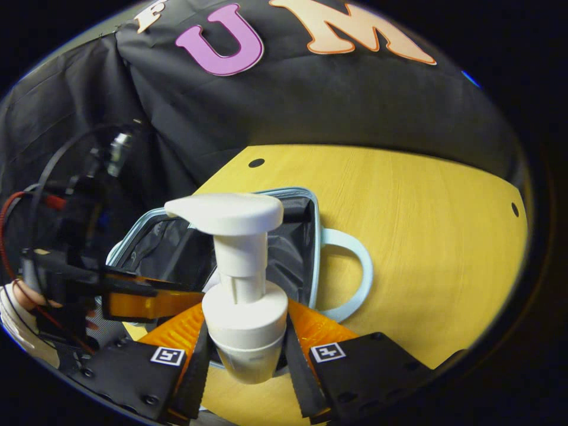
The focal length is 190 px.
[request] Find a white pump bottle and give the pixel.
[reply] x=243, y=307
